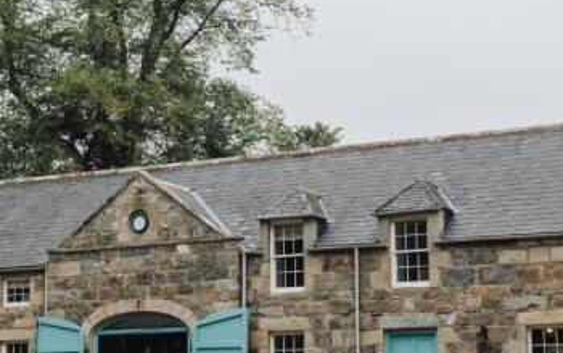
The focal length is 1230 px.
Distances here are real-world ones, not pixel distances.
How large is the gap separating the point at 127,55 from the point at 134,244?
17782mm

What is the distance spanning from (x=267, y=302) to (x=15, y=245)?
23.3 ft

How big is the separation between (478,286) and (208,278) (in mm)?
5621

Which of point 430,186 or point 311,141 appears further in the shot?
point 311,141

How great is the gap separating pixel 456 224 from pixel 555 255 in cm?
215

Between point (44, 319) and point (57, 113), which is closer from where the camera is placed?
point (44, 319)

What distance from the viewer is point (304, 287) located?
989 inches

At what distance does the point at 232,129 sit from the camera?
42.5m

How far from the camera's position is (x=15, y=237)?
29.3 meters

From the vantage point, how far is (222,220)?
2682 cm

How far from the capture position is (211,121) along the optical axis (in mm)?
42281

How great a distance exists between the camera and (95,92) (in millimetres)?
38824

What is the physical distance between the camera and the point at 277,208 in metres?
25.7

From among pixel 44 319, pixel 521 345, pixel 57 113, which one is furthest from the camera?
pixel 57 113

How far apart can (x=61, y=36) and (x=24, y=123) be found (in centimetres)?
364

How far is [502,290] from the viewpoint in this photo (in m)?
23.4

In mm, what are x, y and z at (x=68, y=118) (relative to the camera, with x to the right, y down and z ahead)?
(-7204, -1963, 41455)

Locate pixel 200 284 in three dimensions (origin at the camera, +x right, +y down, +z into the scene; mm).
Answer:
(-1695, 2251, 25708)

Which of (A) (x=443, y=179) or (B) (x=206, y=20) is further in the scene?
(B) (x=206, y=20)

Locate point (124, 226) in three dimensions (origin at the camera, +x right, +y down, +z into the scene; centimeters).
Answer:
(-338, 108, 2648)

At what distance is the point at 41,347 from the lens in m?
27.0

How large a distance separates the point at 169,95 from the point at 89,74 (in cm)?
287

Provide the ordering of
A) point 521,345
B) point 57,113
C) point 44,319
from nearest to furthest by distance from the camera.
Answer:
point 521,345 < point 44,319 < point 57,113
